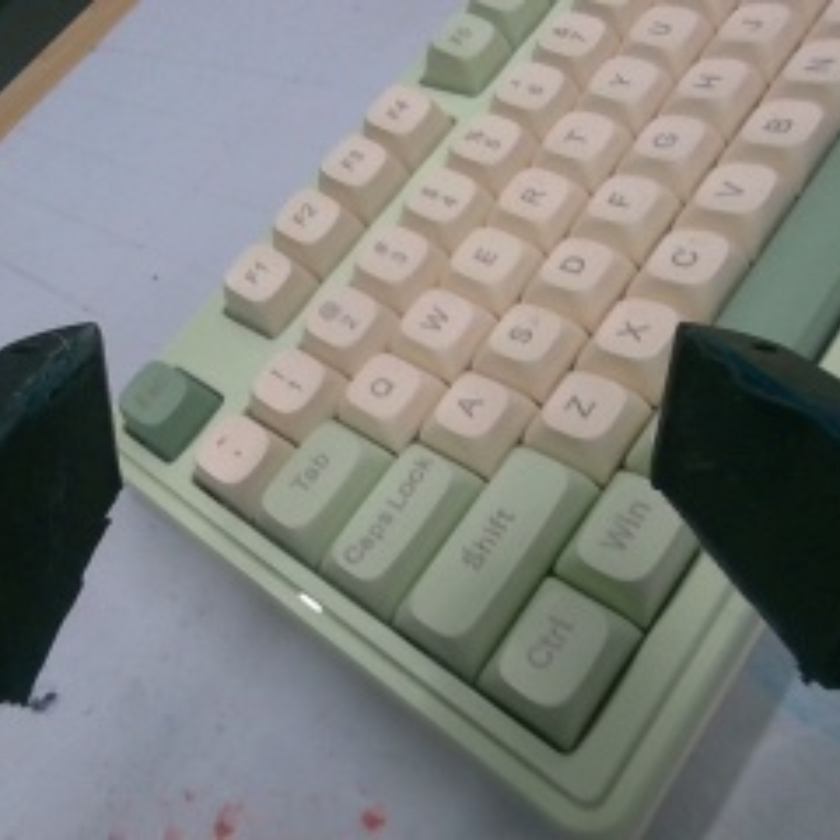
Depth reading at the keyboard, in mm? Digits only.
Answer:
165
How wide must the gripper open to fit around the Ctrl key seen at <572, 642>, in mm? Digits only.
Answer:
17
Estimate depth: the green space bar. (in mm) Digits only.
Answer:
136
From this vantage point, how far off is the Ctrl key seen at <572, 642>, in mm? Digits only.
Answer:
120
